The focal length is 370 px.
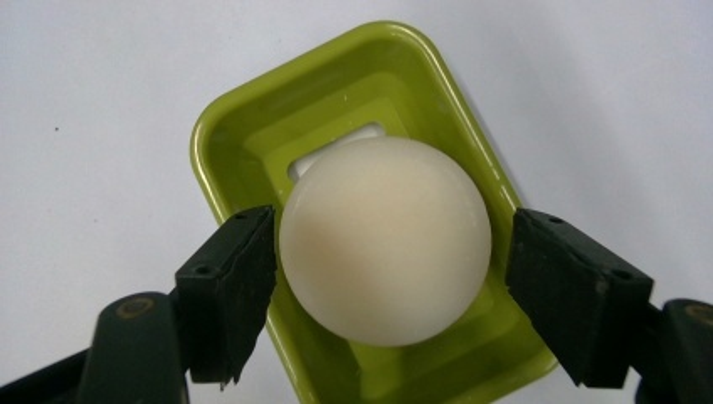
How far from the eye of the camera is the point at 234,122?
0.127 meters

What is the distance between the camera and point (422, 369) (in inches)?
5.12

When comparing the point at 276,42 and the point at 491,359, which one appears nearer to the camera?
the point at 491,359

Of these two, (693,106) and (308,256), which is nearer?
(308,256)

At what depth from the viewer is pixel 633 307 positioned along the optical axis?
0.063 metres

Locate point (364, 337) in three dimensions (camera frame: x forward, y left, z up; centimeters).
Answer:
(10.6, -0.3, -3.9)

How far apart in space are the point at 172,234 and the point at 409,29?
0.124 m

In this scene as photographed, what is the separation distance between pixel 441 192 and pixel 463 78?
0.072m

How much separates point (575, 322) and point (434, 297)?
0.038 meters

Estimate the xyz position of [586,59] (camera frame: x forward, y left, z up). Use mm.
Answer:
(150, -96, 59)

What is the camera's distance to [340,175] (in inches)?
4.23

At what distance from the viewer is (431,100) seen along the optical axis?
0.413 feet

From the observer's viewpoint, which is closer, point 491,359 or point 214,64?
point 491,359

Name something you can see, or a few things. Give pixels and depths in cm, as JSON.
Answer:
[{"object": "round cream soap bar", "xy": [384, 241], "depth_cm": 10.4}, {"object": "green soap dish", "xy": [219, 137], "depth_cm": 12.5}]

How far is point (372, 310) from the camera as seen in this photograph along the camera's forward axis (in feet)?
0.341

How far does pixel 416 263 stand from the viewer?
0.103m

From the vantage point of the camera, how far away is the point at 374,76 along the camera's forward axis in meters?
0.137

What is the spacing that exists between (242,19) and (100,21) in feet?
0.218
